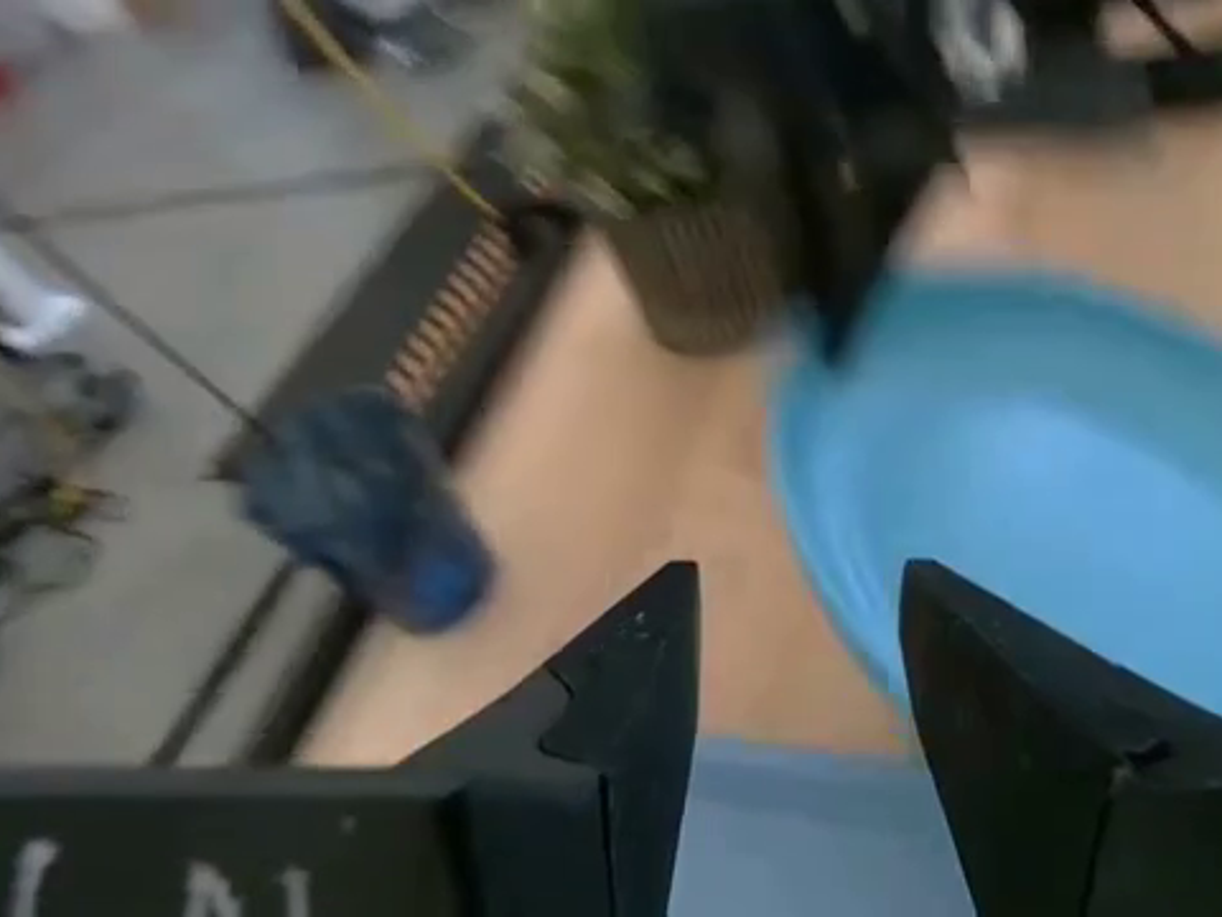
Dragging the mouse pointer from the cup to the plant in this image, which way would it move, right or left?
right
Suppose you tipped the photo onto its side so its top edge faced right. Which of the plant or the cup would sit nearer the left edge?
the cup
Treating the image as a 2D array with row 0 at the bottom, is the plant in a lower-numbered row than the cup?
no
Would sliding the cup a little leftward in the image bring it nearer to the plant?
no
